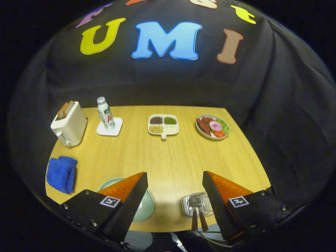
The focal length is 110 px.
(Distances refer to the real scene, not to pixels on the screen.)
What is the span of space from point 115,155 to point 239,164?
580mm

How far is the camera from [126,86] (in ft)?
1.948

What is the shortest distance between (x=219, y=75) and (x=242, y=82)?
186 millimetres

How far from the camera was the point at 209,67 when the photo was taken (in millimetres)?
539

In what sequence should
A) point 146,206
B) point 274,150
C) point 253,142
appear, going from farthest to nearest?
1. point 253,142
2. point 274,150
3. point 146,206

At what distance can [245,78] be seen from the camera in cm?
57.1

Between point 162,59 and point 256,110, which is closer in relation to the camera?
point 162,59

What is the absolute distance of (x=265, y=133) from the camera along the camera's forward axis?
59.7cm

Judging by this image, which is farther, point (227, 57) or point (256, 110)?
point (256, 110)

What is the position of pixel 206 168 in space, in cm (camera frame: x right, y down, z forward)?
(15.9, 20.2, 43.0)

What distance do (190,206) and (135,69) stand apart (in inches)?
27.45

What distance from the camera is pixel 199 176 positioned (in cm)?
39.4

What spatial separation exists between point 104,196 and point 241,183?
520mm

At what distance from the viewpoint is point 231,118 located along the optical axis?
76.4cm

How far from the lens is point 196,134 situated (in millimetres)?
600

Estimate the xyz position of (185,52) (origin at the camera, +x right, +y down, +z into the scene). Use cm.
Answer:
(8.0, -43.7, 47.0)

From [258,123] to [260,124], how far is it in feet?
0.080

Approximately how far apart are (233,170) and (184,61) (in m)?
0.665

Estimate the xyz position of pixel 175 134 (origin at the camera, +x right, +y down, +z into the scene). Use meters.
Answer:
(0.038, 0.048, 0.587)

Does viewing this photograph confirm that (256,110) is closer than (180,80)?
No

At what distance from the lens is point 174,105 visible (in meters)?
0.734

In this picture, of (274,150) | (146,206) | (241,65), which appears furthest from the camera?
(241,65)

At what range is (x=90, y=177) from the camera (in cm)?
33.5
